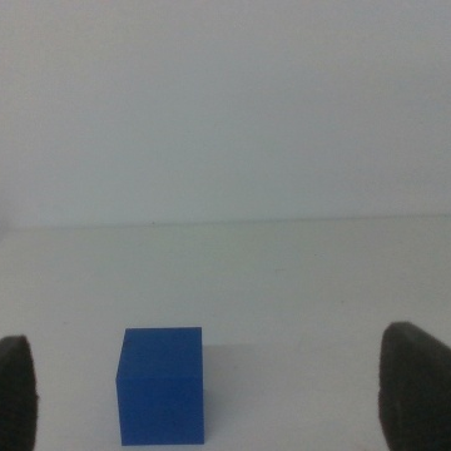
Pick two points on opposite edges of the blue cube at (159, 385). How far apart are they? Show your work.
Actual size ≈ 4.8 cm
Endpoints: (117, 387), (202, 385)
Apparent size = √((202 − 117)² + (387 − 385)²) = 85 px
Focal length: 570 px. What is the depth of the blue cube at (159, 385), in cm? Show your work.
Distance = focal length × actual size ÷ apparent size = 570 × 4.8 ÷ 85 = 32.2 cm
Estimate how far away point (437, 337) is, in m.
0.439
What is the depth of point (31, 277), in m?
0.552
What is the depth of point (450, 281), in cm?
51.6
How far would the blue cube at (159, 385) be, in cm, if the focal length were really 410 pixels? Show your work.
Distance = focal length × actual size ÷ apparent size = 410 × 4.8 ÷ 85 = 23.2 cm
